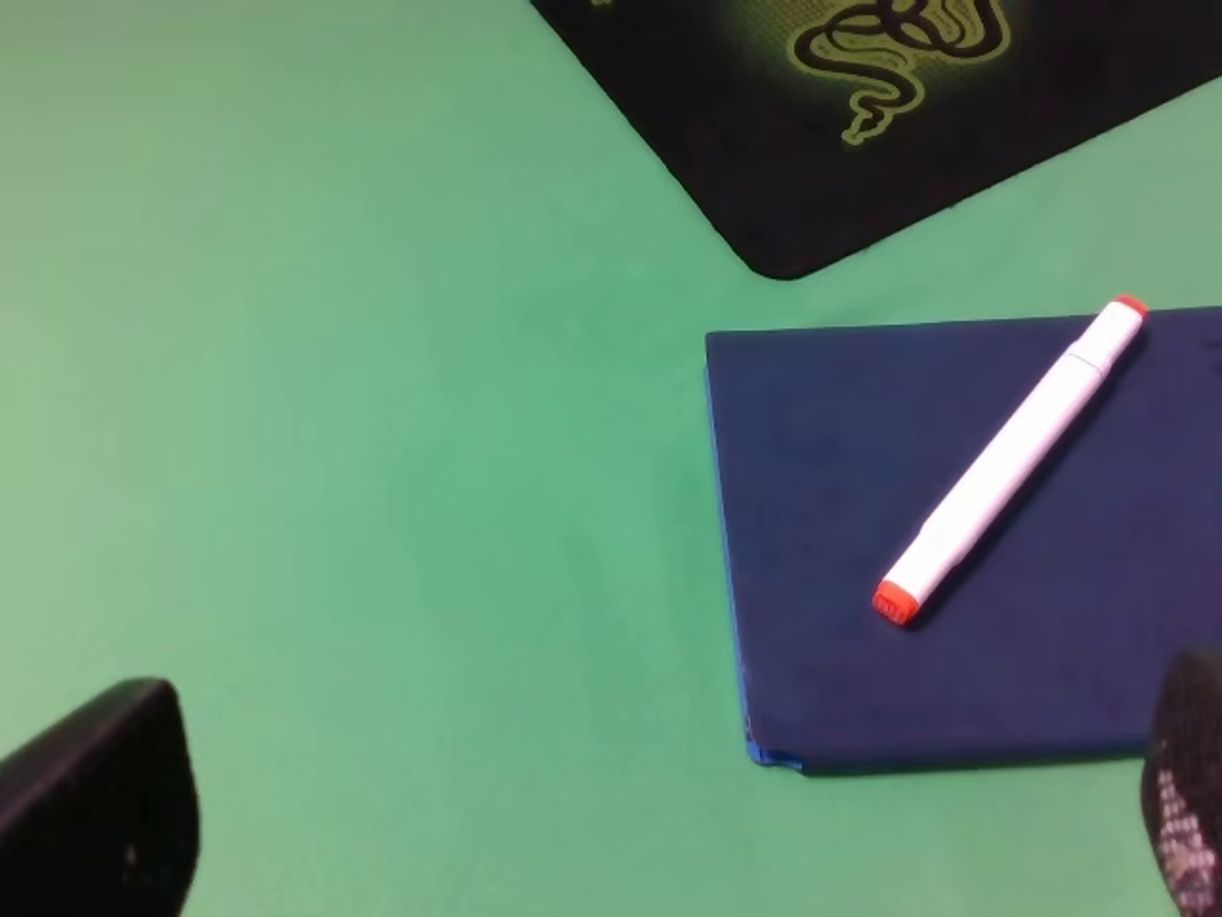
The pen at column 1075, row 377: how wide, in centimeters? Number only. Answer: 1.6
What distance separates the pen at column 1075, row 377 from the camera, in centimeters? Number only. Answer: 39.9
